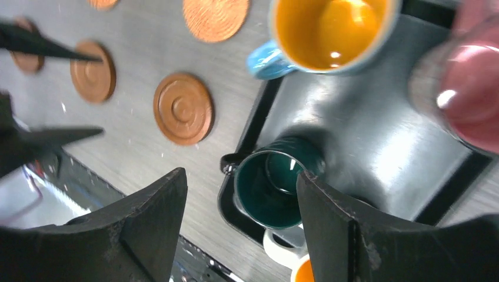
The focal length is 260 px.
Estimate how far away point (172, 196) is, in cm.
12.1
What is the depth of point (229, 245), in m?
0.419
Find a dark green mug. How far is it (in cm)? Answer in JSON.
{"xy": [265, 170], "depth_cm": 34.7}
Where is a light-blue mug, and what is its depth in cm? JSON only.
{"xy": [270, 63], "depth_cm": 22.0}
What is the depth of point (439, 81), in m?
0.160
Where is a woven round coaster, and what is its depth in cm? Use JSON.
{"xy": [213, 17], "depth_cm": 33.5}
